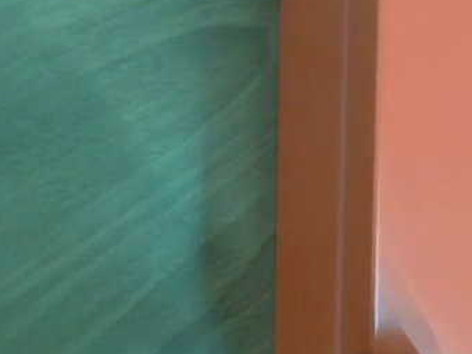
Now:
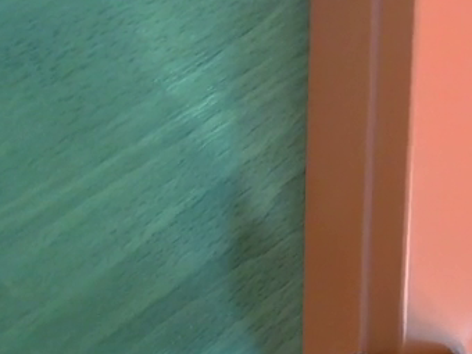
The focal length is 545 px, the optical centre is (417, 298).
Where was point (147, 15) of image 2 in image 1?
[130, 100]
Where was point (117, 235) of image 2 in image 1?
[104, 305]
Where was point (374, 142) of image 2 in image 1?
[352, 219]
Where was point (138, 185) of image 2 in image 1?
[123, 257]
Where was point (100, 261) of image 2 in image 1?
[88, 331]
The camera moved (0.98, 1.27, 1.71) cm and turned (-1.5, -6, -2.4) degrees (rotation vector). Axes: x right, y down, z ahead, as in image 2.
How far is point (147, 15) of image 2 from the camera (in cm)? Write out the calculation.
Same point in image 1: (130, 100)
Lens distortion: small
With the camera's turn undone = (130, 100) rotated by (1.5, 6, 2.4) degrees = (205, 83)
Parallax in y = 83 - 15 = 68 px
Pixels from centre = 83 - 298 = -215 px
Depth = (focal length * move down - pixels from centre * move ahead) / parallax = (545 * 1.27 - (-215) * 1.71) / 68 = (692.15 - (-367.65)) / 68 = 1059.8 / 68 = 15.6 cm
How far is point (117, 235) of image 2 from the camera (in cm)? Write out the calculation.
Same point in image 1: (104, 305)
Lens distortion: small
With the camera's turn undone = (104, 305) rotated by (1.5, 6, 2.4) degrees = (176, 279)
Parallax in x = 176 - 117 = 59 px
Pixels from centre = 176 - 417 = -241 px
Depth = (focal length * move right - pixels from centre * move ahead) / parallax = (545 * 0.98 - (-241) * 1.71) / 59 = (534.1 - (-412.11)) / 59 = 946.21 / 59 = 16.0 cm
